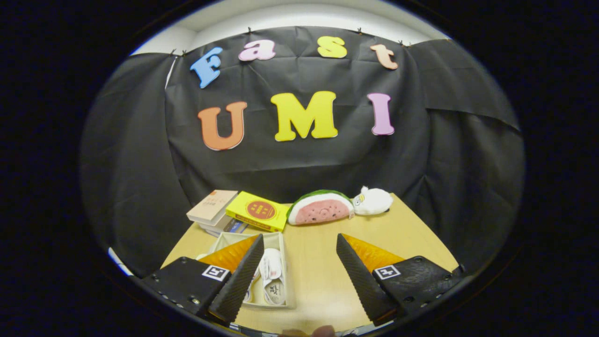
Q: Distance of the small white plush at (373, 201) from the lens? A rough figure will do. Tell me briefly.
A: The camera is 61 centimetres from the small white plush at (373, 201).
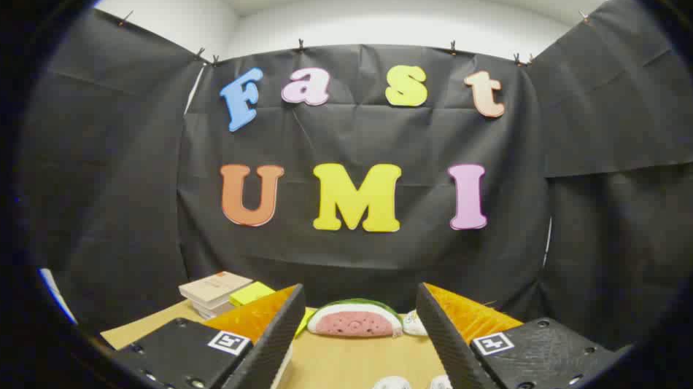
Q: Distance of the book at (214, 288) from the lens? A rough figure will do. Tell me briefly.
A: The camera is 68 centimetres from the book at (214, 288).
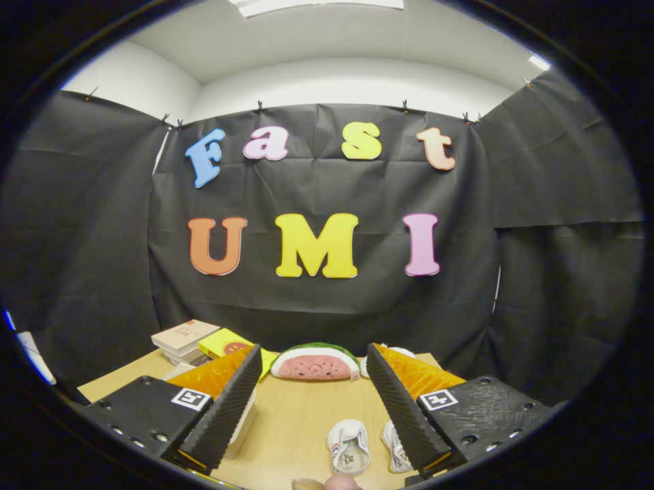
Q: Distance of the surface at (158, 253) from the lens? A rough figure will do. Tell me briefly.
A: The camera is 91 centimetres from the surface at (158, 253).
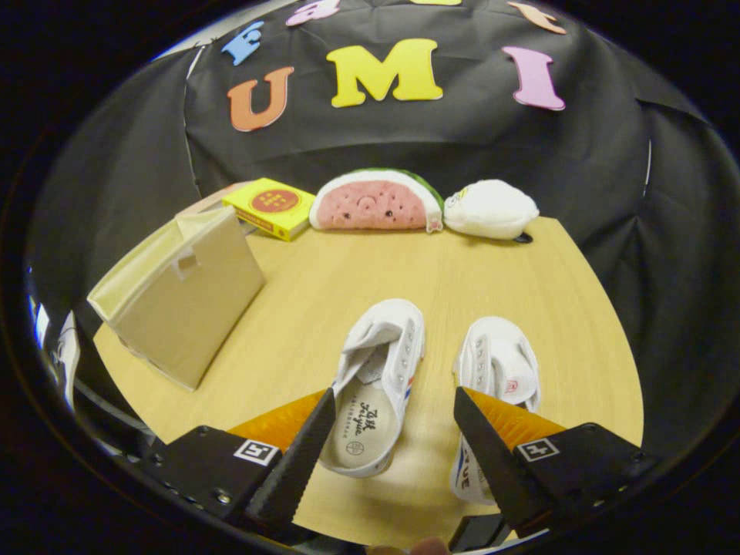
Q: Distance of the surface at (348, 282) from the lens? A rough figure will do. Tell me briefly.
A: The camera is 40 centimetres from the surface at (348, 282).
